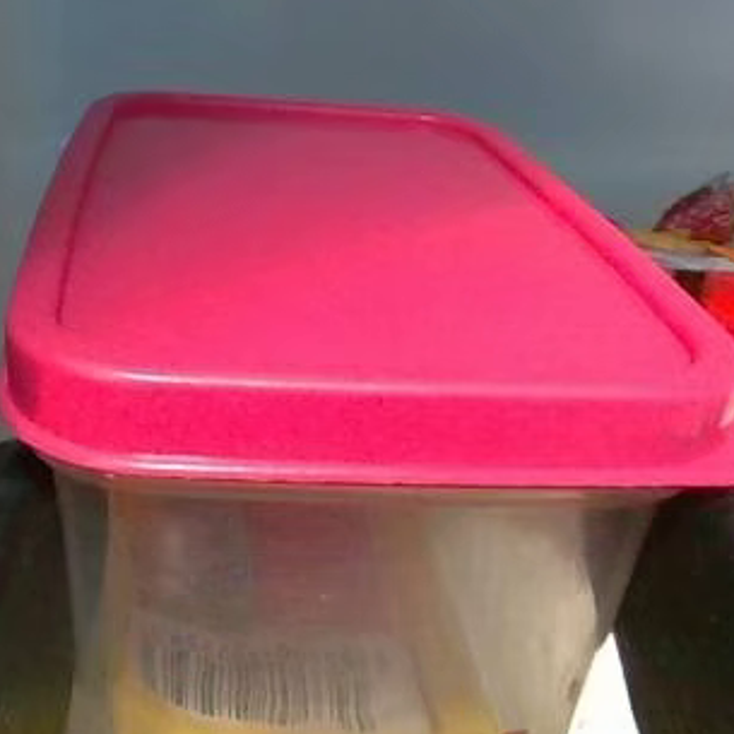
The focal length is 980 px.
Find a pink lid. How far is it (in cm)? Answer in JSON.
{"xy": [285, 292], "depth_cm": 9.2}
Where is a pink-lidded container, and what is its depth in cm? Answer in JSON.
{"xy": [367, 405], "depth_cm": 7.6}
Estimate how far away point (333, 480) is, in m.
0.08
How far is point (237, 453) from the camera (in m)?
0.08
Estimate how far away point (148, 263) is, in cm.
9.6
